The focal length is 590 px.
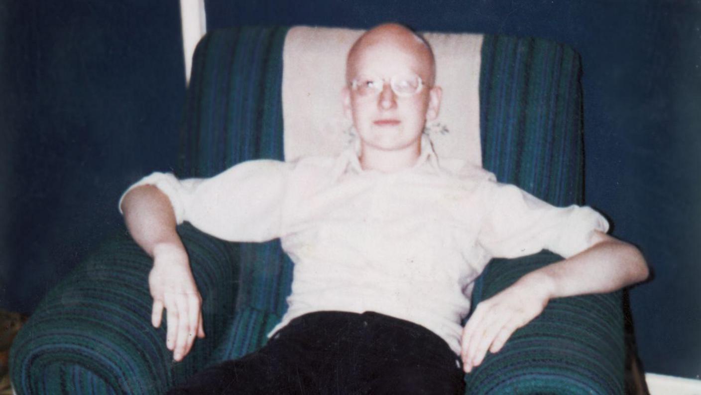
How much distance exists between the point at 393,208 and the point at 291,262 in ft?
1.34

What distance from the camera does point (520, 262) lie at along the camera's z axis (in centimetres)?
140

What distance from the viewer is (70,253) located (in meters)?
2.15

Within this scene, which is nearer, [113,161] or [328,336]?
[328,336]

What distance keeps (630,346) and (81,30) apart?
81.9 inches

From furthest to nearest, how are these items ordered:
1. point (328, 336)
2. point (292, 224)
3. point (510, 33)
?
point (510, 33), point (292, 224), point (328, 336)

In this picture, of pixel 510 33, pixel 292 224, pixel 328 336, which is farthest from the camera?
pixel 510 33

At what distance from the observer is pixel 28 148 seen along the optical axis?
2016mm

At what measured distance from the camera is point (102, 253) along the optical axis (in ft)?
4.45

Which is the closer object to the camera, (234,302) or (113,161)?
(234,302)

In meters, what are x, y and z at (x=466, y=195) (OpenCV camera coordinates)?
(0.28, 0.00, 1.45)

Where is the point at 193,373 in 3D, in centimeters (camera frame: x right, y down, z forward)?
(-36, 40, 135)

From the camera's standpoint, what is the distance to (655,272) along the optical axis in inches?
74.5

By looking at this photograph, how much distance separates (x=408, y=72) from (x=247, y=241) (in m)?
0.60

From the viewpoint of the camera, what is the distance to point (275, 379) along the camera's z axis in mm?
1174

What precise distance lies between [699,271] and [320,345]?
1.30 meters

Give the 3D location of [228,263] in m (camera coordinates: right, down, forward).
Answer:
(-0.32, 0.18, 1.58)

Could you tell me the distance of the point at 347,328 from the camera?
1.26m

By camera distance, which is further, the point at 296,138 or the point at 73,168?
the point at 73,168

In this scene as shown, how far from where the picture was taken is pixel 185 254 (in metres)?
1.31

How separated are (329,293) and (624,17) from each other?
1.14 metres

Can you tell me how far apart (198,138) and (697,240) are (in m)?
1.54

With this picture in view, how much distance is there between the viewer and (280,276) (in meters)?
1.69
